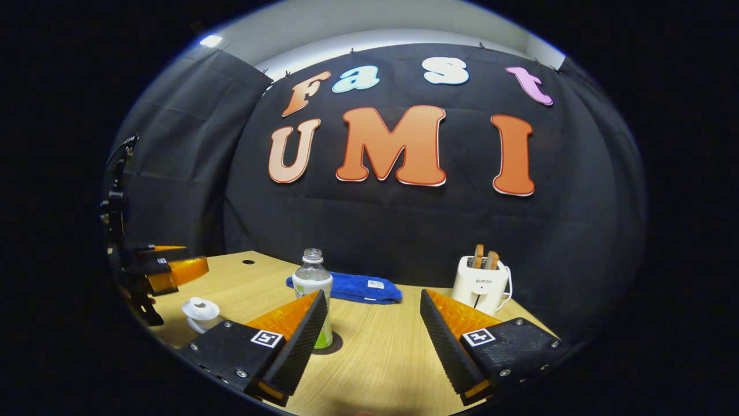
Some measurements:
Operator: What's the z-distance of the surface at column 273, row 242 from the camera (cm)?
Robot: The surface at column 273, row 242 has a depth from the camera of 70.1 cm.
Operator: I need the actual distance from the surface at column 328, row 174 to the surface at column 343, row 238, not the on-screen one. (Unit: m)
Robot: The surface at column 328, row 174 and the surface at column 343, row 238 sit about 0.250 m from each other.
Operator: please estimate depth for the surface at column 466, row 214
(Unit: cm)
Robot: Seen from the camera, the surface at column 466, row 214 lies at a depth of 45.5 cm.
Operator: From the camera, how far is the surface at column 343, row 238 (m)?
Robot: The surface at column 343, row 238 has a depth from the camera of 0.591 m.
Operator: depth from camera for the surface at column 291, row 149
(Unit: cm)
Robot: Relative to the camera, the surface at column 291, row 149 sits at a depth of 69.2 cm.
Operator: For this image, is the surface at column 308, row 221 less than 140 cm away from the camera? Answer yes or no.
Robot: Yes.
